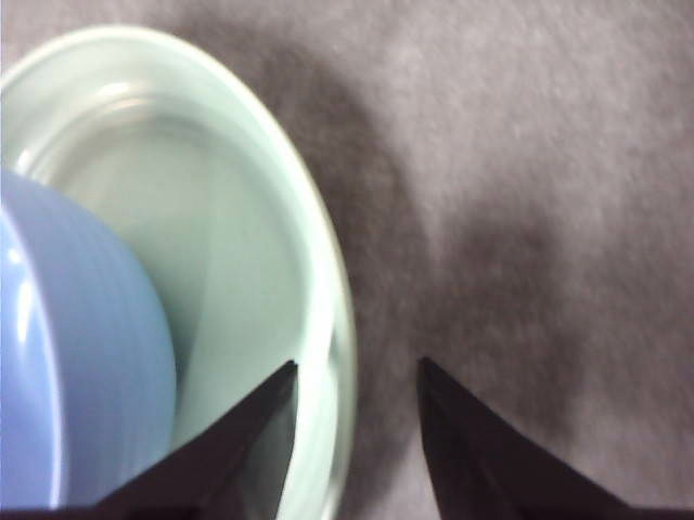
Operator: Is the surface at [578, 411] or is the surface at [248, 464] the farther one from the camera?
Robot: The surface at [578, 411], I'd say.
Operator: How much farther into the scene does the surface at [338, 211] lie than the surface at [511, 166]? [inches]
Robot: Looks like 0.8 inches.
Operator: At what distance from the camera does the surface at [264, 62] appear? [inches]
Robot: It's 5.8 inches away.
